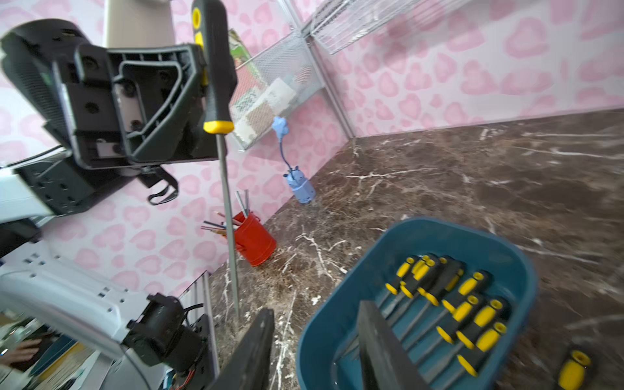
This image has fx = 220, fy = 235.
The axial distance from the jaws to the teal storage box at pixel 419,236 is 204 millimeters.
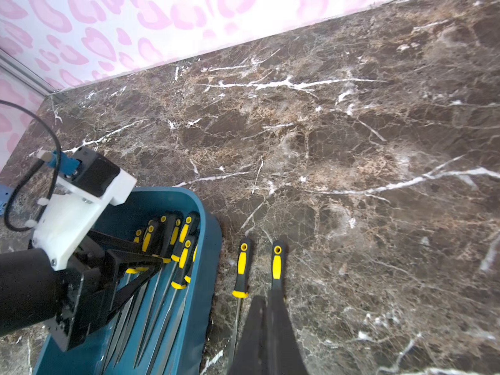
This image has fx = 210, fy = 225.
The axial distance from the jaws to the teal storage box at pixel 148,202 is 178 millimeters.
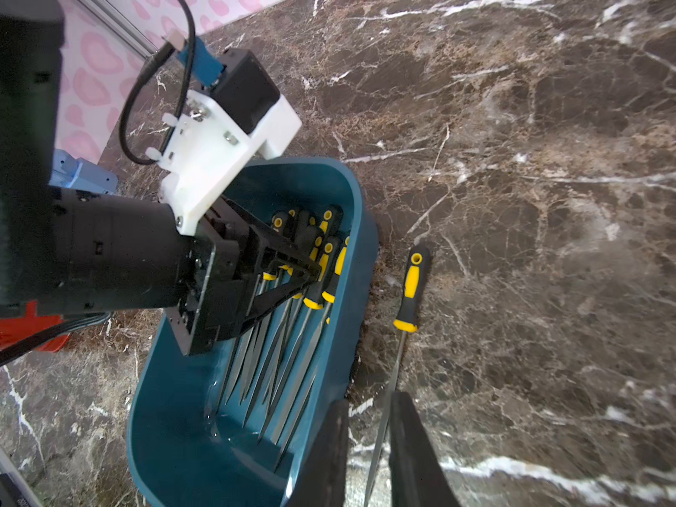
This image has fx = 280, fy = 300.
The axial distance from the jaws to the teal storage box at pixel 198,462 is 69 millimeters.
